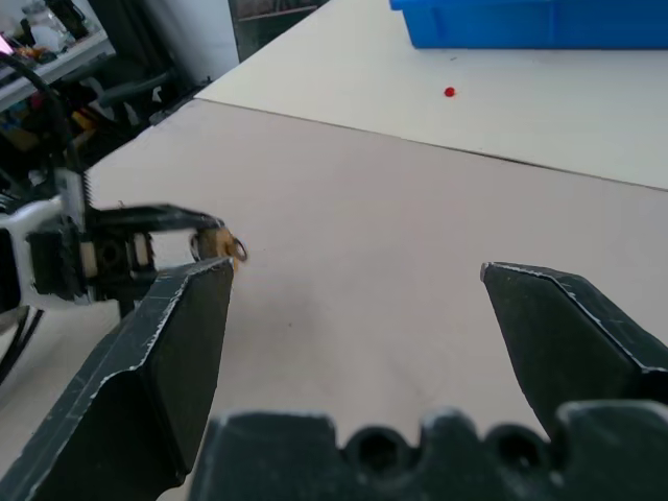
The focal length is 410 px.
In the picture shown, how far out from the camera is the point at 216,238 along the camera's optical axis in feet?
0.721

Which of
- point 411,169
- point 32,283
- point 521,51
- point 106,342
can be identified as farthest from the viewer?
point 521,51

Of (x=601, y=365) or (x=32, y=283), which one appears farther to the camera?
(x=32, y=283)

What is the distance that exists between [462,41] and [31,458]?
20.44 inches

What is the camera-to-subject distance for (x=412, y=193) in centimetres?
32.0

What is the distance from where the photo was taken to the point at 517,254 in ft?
0.810

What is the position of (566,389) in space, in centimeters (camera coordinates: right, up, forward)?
(4.2, -2.4, 7.1)

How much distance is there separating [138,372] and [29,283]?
19.5 cm

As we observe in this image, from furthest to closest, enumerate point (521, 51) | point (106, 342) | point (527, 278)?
point (521, 51) → point (527, 278) → point (106, 342)

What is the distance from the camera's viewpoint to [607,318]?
0.216 ft

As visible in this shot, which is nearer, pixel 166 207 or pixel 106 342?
pixel 106 342

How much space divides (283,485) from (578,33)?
0.472 meters

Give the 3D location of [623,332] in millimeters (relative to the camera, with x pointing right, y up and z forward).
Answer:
(46, -13, 63)

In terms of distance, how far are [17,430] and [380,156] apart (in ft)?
1.136

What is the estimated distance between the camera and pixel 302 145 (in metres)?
0.441

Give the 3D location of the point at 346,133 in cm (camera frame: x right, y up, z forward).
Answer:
(1.8, 12.3, 42.8)

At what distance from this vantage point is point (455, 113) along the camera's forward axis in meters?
0.388

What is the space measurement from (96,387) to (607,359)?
75 millimetres

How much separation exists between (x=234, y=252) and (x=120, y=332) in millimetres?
170

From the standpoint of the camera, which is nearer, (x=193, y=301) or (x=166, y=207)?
(x=193, y=301)

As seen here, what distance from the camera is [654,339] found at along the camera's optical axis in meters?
0.062

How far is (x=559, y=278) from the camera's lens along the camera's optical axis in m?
0.076

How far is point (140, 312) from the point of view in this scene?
0.068 m
